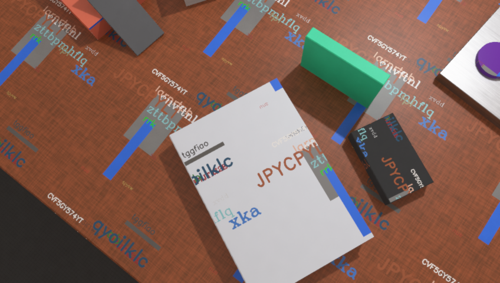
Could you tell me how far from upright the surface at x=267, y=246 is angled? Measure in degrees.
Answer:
90°
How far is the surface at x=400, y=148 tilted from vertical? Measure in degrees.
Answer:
90°
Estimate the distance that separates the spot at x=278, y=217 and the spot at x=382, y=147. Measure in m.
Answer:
0.134 metres
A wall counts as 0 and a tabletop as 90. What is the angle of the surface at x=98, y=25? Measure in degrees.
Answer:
1°
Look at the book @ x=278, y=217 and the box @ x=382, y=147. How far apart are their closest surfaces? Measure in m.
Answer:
0.034 metres
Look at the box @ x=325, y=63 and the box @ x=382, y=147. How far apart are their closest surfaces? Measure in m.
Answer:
0.020 metres
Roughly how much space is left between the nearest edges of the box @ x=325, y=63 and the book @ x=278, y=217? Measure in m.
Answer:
0.040 metres
